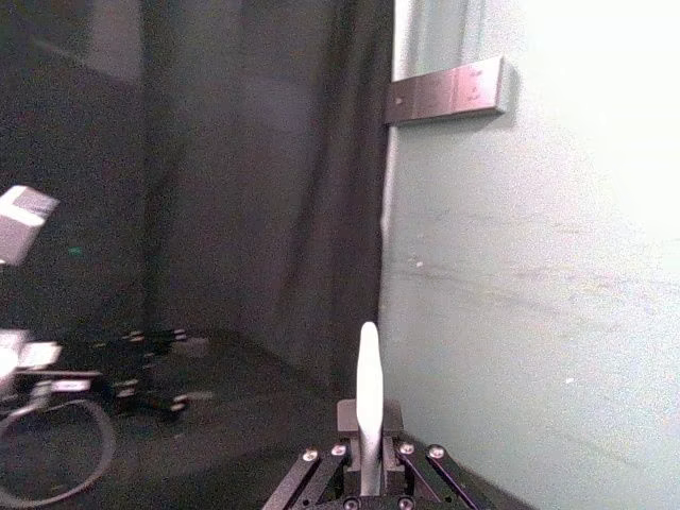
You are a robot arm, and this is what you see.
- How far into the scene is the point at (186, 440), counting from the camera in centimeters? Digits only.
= 46.8
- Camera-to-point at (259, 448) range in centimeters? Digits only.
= 46.5
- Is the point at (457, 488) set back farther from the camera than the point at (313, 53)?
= no
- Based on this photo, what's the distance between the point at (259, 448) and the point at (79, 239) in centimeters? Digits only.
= 49.6
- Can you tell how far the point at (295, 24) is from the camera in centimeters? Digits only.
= 80.7
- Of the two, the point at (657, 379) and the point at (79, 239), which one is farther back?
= point at (79, 239)
